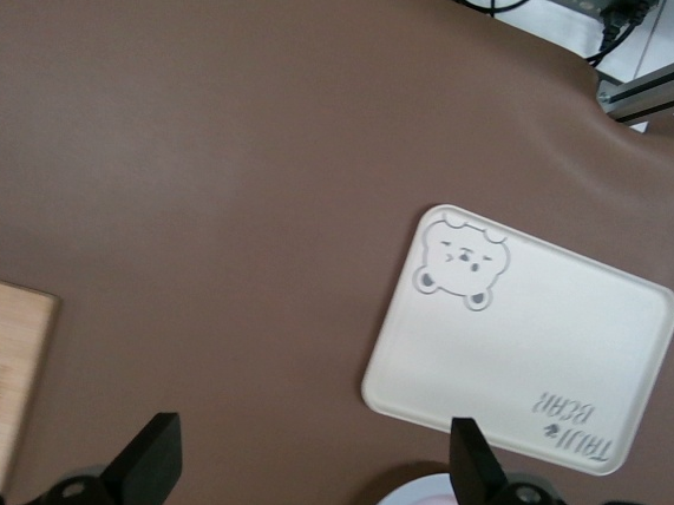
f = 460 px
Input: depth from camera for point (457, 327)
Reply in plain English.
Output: 56.3cm.
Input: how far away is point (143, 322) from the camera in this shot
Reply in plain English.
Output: 51.7cm or so.
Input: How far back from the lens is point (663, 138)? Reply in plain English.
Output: Roughly 59.0cm from the viewpoint.
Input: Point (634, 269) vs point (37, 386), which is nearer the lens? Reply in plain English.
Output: Point (37, 386), by the look of it.
